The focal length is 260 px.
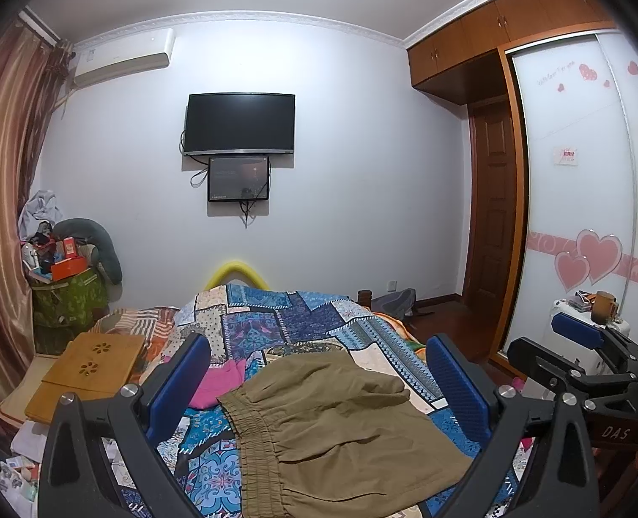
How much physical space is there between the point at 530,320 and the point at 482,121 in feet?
6.166

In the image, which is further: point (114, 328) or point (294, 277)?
point (294, 277)

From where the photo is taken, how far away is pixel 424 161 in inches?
81.21

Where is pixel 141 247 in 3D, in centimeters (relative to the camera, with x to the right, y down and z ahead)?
(-121.6, -8.1, 148.7)

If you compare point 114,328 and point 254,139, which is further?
point 254,139

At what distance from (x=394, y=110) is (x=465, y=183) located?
1041 millimetres

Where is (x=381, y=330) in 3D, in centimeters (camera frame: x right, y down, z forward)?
(19.9, 22.8, 79.3)

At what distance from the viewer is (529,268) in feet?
3.701

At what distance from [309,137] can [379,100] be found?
2.349ft

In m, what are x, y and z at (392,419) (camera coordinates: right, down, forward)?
(0.145, 0.317, 0.428)

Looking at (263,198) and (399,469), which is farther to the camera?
(263,198)

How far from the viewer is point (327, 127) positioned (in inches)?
68.41

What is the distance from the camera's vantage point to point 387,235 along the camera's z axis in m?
2.080

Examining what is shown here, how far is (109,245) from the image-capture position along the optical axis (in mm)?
1316

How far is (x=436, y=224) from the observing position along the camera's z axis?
2.239 meters

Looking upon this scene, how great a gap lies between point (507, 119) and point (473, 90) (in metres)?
0.397

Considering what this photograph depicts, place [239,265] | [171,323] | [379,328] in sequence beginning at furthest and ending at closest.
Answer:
1. [239,265]
2. [171,323]
3. [379,328]

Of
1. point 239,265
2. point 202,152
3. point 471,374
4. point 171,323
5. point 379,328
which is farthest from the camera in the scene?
point 239,265

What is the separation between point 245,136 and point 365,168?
36.69 inches

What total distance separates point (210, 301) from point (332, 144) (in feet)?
4.616

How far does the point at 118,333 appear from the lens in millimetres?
764

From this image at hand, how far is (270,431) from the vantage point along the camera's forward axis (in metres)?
0.351

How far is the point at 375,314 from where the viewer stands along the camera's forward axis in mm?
904
